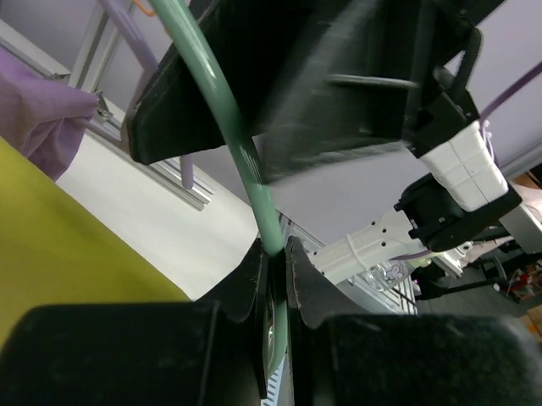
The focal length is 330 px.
Question: What distance is the spot at pixel (479,225) from the camera at in cm? Number only.
Answer: 41.4

Question: I want to know how far the spot at pixel (443,149) is from the camera. (Unit: cm) Number only.
Answer: 31.1

Question: Tell me which of the spot at pixel (206,24) and the spot at pixel (154,243) is more distant from the lens.
Answer: spot at pixel (154,243)

Question: Figure out whether the spot at pixel (340,35) or the spot at pixel (154,218) is nearer the camera.
Answer: spot at pixel (340,35)

Question: Quick check: how far is the spot at pixel (390,204) from the spot at pixel (479,225) in cm? Number only.
Answer: 38.3

Question: the camera and the spot at pixel (390,204) less than 33 centimeters apart? True or false?
Answer: false

